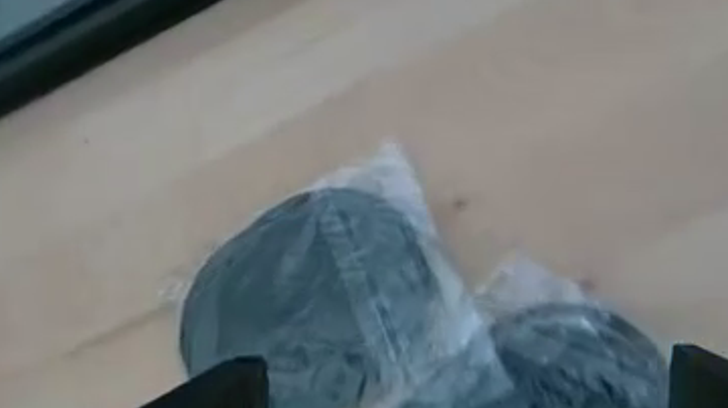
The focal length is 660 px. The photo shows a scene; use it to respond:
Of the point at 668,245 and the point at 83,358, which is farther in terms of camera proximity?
the point at 83,358

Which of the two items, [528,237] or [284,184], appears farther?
[284,184]

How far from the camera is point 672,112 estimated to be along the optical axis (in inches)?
8.13

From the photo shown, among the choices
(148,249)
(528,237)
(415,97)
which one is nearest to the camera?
(528,237)

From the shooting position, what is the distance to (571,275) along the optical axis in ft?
0.666

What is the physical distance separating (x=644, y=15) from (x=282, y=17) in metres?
0.133

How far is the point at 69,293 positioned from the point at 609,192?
0.207 meters

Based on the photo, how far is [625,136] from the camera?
0.209m

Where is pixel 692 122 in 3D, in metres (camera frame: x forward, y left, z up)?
(0.204, -0.104, 0.026)

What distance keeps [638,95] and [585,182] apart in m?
0.033

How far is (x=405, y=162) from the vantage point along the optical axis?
232mm

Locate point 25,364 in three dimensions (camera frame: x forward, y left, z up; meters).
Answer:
(0.263, 0.134, -0.064)

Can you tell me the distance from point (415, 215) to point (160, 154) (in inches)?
4.29

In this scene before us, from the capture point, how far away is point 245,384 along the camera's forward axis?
0.092 m

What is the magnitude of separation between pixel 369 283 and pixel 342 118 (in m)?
0.066

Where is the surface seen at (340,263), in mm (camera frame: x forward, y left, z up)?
(218, 8, -20)

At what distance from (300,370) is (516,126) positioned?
0.359 ft

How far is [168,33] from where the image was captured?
280 mm

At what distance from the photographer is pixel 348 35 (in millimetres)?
252

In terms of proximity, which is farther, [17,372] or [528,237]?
[17,372]

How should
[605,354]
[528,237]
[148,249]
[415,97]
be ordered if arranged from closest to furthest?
[605,354] < [528,237] < [415,97] < [148,249]

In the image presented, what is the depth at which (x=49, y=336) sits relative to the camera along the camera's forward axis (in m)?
0.262

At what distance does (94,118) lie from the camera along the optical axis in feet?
0.924
